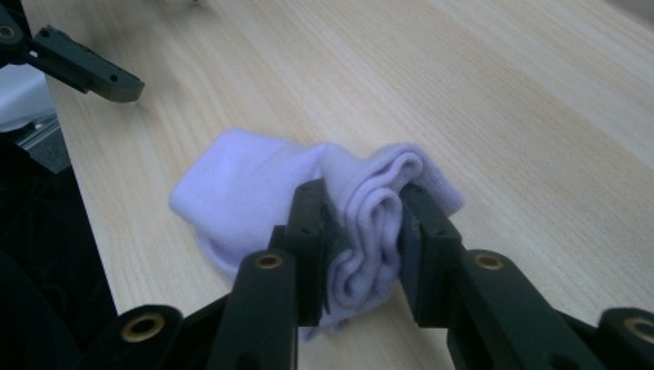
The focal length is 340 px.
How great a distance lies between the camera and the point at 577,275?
0.355 feet

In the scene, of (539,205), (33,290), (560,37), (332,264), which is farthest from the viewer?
(33,290)

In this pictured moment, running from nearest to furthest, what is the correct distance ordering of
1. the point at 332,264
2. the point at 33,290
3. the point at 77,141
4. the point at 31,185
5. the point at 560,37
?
1. the point at 332,264
2. the point at 560,37
3. the point at 77,141
4. the point at 33,290
5. the point at 31,185

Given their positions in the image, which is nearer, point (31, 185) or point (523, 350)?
point (523, 350)

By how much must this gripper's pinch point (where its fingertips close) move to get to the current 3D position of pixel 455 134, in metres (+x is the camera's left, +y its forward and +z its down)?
(-0.043, 0.022, -0.027)

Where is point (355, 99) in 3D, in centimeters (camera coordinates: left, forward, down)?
(-1.3, 15.0, -3.8)

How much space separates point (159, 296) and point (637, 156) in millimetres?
186

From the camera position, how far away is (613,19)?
0.455ft

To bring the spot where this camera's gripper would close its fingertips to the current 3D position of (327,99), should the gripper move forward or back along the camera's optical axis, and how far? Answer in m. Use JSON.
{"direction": "forward", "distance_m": 0.040}

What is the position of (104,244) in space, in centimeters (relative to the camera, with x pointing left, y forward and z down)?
(9.9, 14.8, 2.6)

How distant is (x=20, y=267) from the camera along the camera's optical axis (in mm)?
247

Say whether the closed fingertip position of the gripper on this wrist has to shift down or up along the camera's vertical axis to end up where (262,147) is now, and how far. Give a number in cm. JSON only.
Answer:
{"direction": "up", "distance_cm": 1.8}

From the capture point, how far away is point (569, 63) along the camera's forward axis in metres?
0.135

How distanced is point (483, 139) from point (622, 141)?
0.154 feet

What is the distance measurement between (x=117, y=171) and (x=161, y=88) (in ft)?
0.160

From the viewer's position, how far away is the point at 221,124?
0.159m

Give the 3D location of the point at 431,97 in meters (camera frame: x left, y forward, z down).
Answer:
(-0.045, 0.142, -0.037)

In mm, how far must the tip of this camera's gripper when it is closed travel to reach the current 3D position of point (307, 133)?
49

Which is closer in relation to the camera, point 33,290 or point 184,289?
point 184,289

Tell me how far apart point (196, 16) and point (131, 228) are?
12.5 cm

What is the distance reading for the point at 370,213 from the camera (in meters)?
0.083

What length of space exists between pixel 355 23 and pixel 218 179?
111 millimetres

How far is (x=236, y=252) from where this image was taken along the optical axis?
0.315 ft

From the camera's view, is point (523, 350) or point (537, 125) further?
point (537, 125)

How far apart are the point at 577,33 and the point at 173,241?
19.2 centimetres

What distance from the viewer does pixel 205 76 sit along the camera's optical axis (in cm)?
17.2

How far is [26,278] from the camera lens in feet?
0.796
